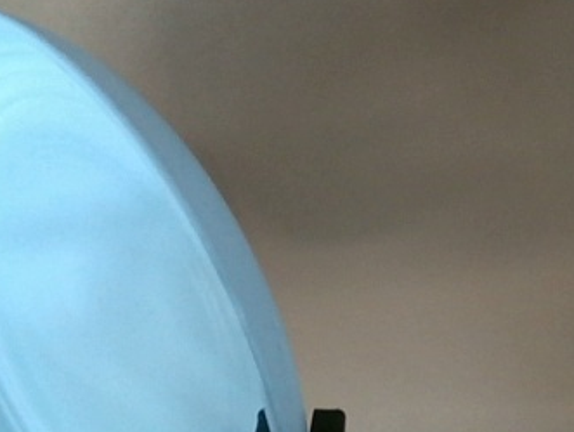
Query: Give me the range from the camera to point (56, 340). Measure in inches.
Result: 10.2 inches or so.
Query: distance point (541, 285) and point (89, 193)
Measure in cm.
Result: Roughly 31.3 centimeters.
